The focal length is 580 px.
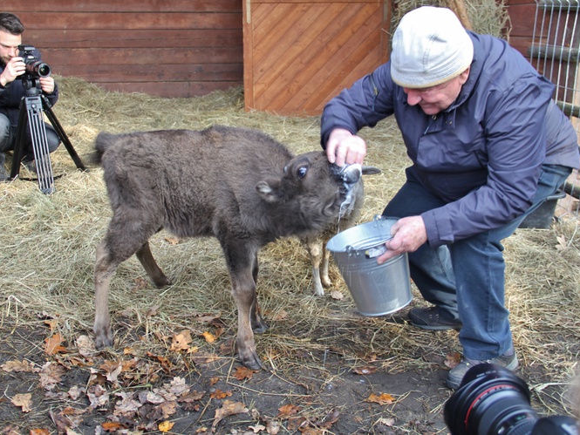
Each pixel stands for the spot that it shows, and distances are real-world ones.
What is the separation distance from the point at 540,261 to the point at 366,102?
248 cm

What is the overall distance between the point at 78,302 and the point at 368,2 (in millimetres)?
7159

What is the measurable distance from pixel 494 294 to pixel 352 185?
3.49 feet

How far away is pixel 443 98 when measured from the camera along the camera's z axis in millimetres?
3110

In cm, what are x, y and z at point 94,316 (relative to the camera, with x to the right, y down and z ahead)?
(-142, 72, 421)

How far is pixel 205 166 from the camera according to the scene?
13.2ft

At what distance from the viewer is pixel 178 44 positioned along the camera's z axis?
10.2 meters

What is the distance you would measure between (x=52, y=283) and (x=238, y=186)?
1.83m

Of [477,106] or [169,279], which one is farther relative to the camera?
[169,279]

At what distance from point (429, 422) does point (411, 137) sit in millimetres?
1642

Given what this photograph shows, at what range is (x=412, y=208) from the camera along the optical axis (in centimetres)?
383

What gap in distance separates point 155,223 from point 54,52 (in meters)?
7.09

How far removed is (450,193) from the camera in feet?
11.6

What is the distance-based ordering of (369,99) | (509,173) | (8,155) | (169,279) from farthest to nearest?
(8,155) → (169,279) → (369,99) → (509,173)

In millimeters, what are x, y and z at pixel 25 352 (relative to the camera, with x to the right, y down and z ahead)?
(-1741, 890, 3801)

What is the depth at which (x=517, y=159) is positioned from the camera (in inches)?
120

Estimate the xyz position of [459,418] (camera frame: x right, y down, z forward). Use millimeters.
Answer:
(552, 655, 1897)

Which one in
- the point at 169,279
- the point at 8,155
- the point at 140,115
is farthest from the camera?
the point at 140,115

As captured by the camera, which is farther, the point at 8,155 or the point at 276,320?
the point at 8,155

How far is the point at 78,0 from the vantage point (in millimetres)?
9622

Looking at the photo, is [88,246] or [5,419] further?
[88,246]

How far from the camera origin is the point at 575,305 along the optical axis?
449cm

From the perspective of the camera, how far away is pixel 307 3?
30.5 ft
